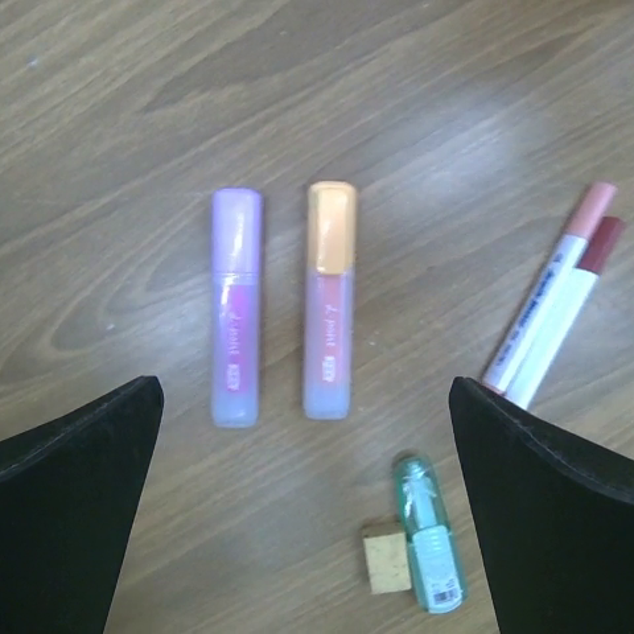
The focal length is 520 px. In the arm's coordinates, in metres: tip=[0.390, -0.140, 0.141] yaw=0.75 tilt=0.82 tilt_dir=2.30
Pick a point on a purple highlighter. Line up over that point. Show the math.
Purple highlighter: at (238, 208)
Spot straight below the gripper: (308, 348)
Error right in the image ≈ -0.033 m
Error up in the image ≈ 0.069 m
Image right, in the arm's axes = (cos(yaw), sin(yaw)) = (cos(0.75), sin(0.75)) = (0.732, 0.682)
Image up, in the arm's axes = (-sin(yaw), cos(yaw)) = (-0.682, 0.732)
Move = error right · image right + error up · image up = -0.033 · (0.732, 0.682) + 0.069 · (-0.682, 0.732) = (-0.071, 0.028) m
Target = tip + move = (0.390, -0.140) + (-0.071, 0.028) = (0.319, -0.112) m
Length of the move = √((-0.071)² + 0.028²) = 0.076 m
Lined up to begin with (within 0.02 m)? 0.076 ≥ 0.02, so no
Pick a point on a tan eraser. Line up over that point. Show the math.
Tan eraser: at (385, 547)
Spot straight below the gripper: (308, 348)
Error right in the image ≈ 0.040 m
Error up in the image ≈ -0.105 m
Image right, in the arm's axes = (cos(yaw), sin(yaw)) = (cos(0.75), sin(0.75)) = (0.732, 0.682)
Image up, in the arm's axes = (-sin(yaw), cos(yaw)) = (-0.682, 0.732)
Move = error right · image right + error up · image up = 0.040 · (0.732, 0.682) + (-0.105) · (-0.682, 0.732) = (0.101, -0.050) m
Target = tip + move = (0.390, -0.140) + (0.101, -0.050) = (0.491, -0.190) m
Length of the move = √(0.101² + (-0.050)²) = 0.113 m
Lined up to begin with (within 0.02 m)? 0.113 ≥ 0.02, so no
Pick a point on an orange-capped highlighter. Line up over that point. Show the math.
Orange-capped highlighter: at (332, 201)
Spot straight below the gripper: (308, 348)
Error right in the image ≈ 0.012 m
Error up in the image ≈ 0.072 m
Image right, in the arm's axes = (cos(yaw), sin(yaw)) = (cos(0.75), sin(0.75)) = (0.732, 0.682)
Image up, in the arm's axes = (-sin(yaw), cos(yaw)) = (-0.682, 0.732)
Move = error right · image right + error up · image up = 0.012 · (0.732, 0.682) + 0.072 · (-0.682, 0.732) = (-0.040, 0.061) m
Target = tip + move = (0.390, -0.140) + (-0.040, 0.061) = (0.350, -0.079) m
Length of the move = √((-0.040)² + 0.061²) = 0.073 m
Lined up to begin with (within 0.02 m)? 0.073 ≥ 0.02, so no
